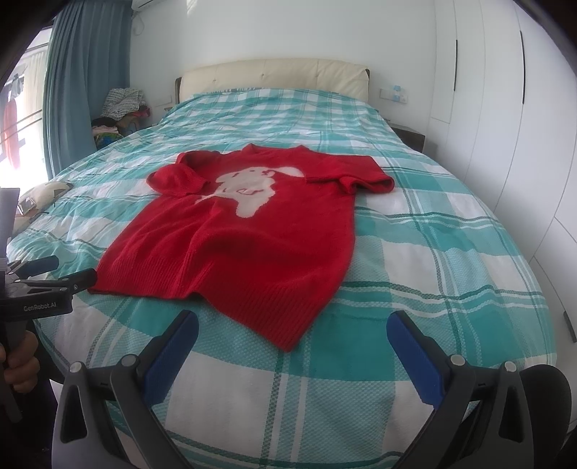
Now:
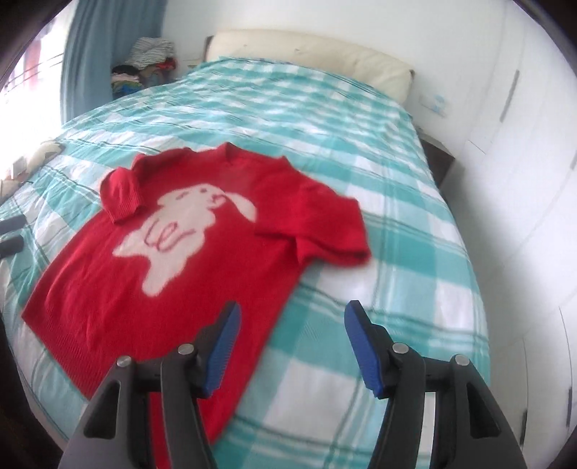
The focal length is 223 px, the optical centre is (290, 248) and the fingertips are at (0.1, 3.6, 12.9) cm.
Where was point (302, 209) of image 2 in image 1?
[336, 164]
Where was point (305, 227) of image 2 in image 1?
[343, 171]
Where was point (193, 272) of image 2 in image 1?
[276, 203]
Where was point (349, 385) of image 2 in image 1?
[428, 252]
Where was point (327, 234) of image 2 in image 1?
[360, 173]
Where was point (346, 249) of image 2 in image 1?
[376, 179]
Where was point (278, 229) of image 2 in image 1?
[324, 176]
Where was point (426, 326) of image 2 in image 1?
[453, 217]
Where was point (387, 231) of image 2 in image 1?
[397, 173]
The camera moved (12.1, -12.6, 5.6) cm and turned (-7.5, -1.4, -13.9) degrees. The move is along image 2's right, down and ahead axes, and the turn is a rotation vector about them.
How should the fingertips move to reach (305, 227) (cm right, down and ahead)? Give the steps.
In image 1: (343, 171)
Lens distortion: too large to triangulate
Depth: about 29.7 cm
Right of the camera = (x - centre x) * depth / focal length = (305 - 290) * 29.7 / 223 = 2.0 cm
Down from the camera = (y - centre y) * depth / focal length = (227 - 248) * 29.7 / 223 = -2.8 cm
From the fingertips = (right, down, depth) - fingertips = (2.0, -2.8, 29.7) - (0.1, 3.6, 12.9) = (1.9, -6.4, 16.8) cm
Between the fingers? no
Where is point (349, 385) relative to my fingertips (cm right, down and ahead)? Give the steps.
In image 1: (428, 252)
Lens distortion: too large to triangulate
Depth: about 19.1 cm
Right of the camera: about 6.0 cm
Down from the camera: about 14.1 cm
From the fingertips = (right, down, depth) - fingertips = (6.0, 14.1, 19.1) - (0.1, 3.6, 12.9) = (5.9, 10.5, 6.2) cm
Between the fingers? no
